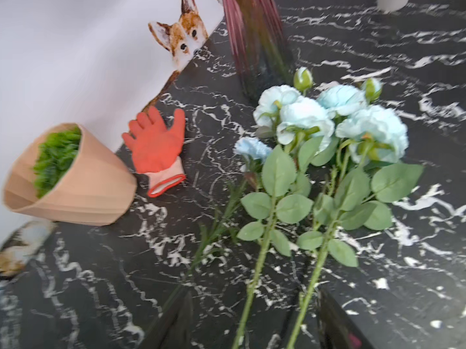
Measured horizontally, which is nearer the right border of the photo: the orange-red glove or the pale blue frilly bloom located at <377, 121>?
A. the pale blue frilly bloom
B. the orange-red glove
A
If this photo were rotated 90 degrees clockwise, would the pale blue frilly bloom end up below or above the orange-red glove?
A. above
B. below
B
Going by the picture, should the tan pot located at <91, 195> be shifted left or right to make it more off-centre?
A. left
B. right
A
